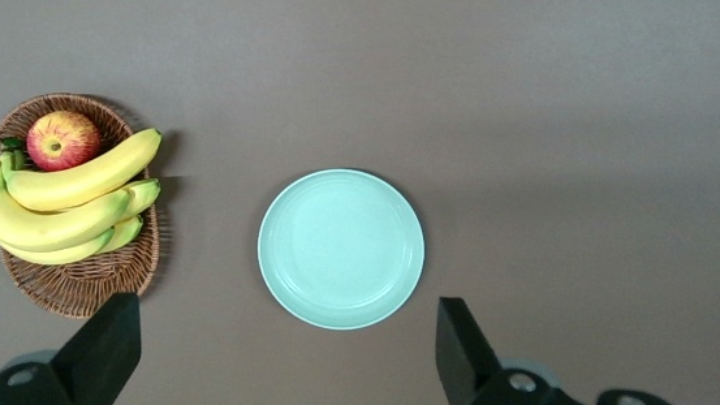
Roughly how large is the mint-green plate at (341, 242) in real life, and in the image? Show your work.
Physical size ≈ 19.9 cm
Edges: (258, 249), (423, 249)
Size in the image = 423 − 258 = 165 px
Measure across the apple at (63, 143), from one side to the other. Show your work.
Physical size ≈ 6.4 cm
Edges: (53, 113), (72, 167)
Size in the image = √((72 − 53)² + (167 − 113)²) = 57 px
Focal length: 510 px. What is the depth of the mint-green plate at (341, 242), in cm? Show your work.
Distance from the camera = focal length × physical size / size in the image = 510 × 19.9 / 165 = 61.5 cm
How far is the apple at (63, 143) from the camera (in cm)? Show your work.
Distance from the camera = focal length × physical size / size in the image = 510 × 6.4 / 57 = 57.3 cm
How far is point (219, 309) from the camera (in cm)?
64.5
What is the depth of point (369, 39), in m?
0.598
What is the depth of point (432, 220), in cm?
61.6
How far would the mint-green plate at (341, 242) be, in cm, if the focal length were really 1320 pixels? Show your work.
Distance from the camera = focal length × physical size / size in the image = 1320 × 19.9 / 165 = 159.2 cm
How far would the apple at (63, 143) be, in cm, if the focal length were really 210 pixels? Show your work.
Distance from the camera = focal length × physical size / size in the image = 210 × 6.4 / 57 = 23.6 cm
